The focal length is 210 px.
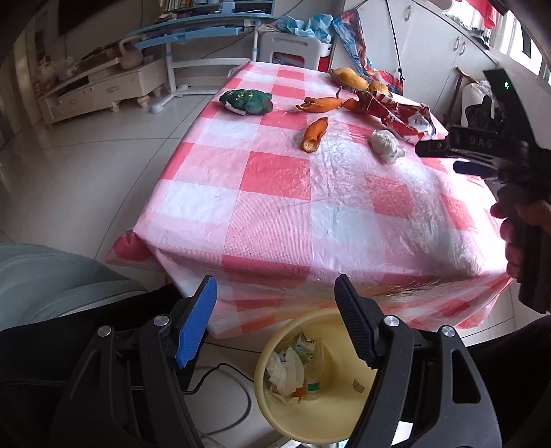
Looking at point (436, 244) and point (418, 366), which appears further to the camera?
point (436, 244)

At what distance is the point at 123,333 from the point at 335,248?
5.23 inches

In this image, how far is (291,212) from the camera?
152 millimetres

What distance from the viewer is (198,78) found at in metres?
1.238

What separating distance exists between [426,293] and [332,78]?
440 millimetres

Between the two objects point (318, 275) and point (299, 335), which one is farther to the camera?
point (299, 335)

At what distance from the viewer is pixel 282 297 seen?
0.701ft

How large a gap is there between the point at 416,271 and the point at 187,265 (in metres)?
0.174

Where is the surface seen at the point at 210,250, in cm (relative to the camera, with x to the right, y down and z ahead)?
(-4.1, 1.6, 12.9)

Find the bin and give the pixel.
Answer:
(324,424)

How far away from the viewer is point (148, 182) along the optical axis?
2.350 ft

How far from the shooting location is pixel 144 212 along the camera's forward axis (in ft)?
0.444

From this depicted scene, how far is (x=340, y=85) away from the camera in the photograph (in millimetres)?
354

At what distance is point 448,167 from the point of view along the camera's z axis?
9.66 inches

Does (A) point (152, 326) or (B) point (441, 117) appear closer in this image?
(A) point (152, 326)

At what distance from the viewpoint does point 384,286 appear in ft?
0.463

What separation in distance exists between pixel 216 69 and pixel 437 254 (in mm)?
1622

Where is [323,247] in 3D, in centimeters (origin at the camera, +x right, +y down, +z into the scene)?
(3.3, 1.5, 13.8)
